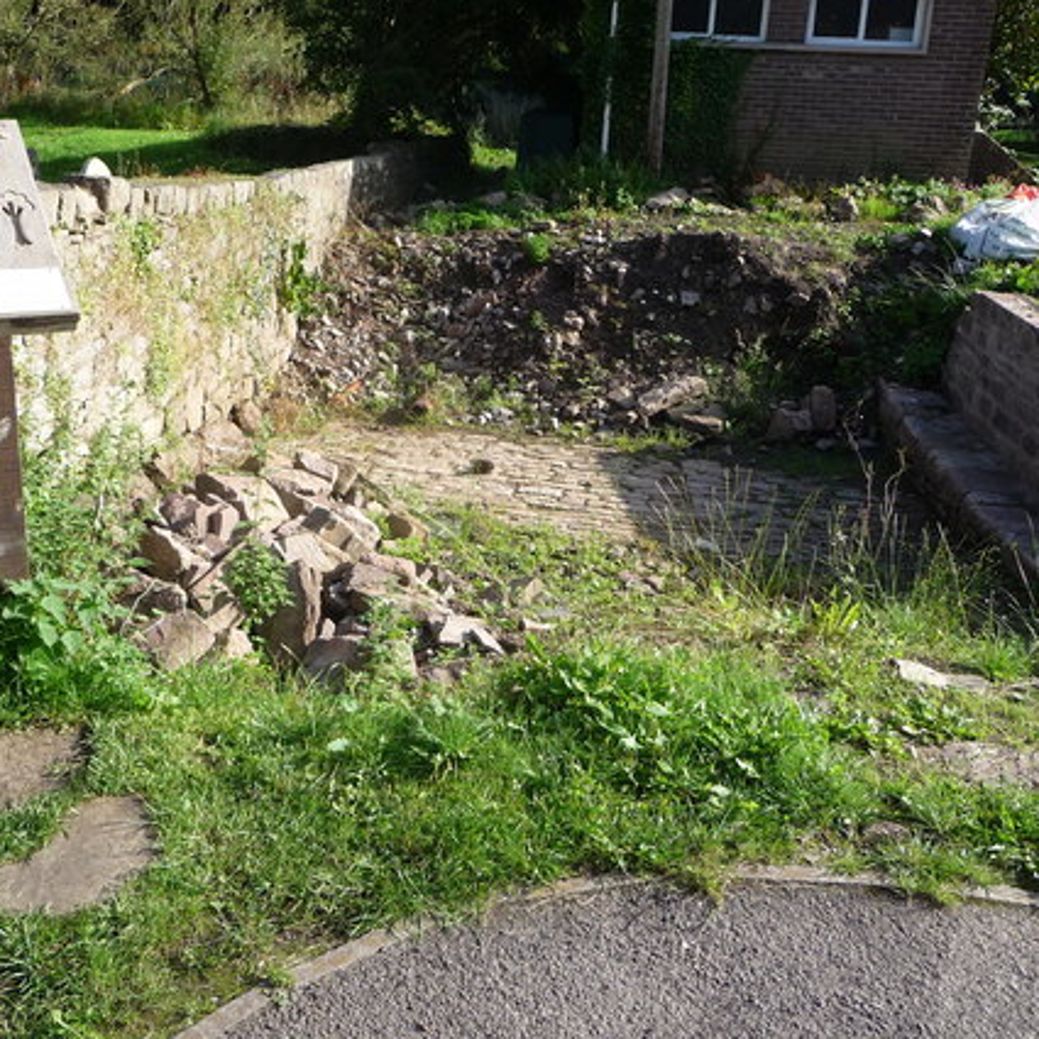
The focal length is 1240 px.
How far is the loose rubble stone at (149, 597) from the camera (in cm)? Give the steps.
Endpoints: (121, 588), (187, 607)
True size ~ 30.0 cm
Size in pixels = sqrt((187 - 121)**2 + (607 - 588)**2) = 69 px
Depth = focal length * true size / size in pixels = 1240 * 30.0 / 69 = 539.1 cm
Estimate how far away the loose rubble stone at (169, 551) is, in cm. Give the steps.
Endpoints: (139, 535), (194, 572)
True size ~ 32.0 cm
Size in pixels = sqrt((194 - 139)**2 + (572 - 535)**2) = 66 px
Depth = focal length * true size / size in pixels = 1240 * 32.0 / 66 = 601.2 cm
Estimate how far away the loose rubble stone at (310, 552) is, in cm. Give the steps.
Endpoints: (275, 541), (347, 562)
True size ~ 37.5 cm
Size in pixels = sqrt((347 - 275)**2 + (562 - 541)**2) = 75 px
Depth = focal length * true size / size in pixels = 1240 * 37.5 / 75 = 620.0 cm
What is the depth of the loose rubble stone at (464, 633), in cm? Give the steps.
Endpoints: (425, 628), (495, 636)
True size ~ 30.5 cm
Size in pixels = sqrt((495 - 425)**2 + (636 - 628)**2) = 70 px
Depth = focal length * true size / size in pixels = 1240 * 30.5 / 70 = 540.3 cm
